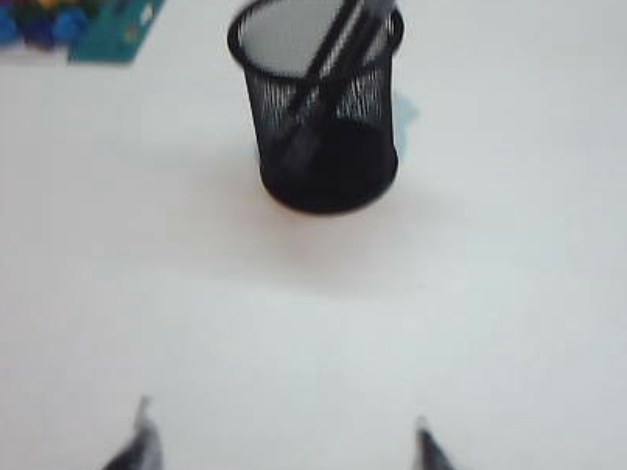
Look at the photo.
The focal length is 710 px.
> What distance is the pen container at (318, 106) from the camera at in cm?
Roughly 35.0 centimeters
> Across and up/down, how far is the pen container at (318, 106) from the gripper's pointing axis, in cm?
1.2 centimeters left, then 7.6 centimeters down
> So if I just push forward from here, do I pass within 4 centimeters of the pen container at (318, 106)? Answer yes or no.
No
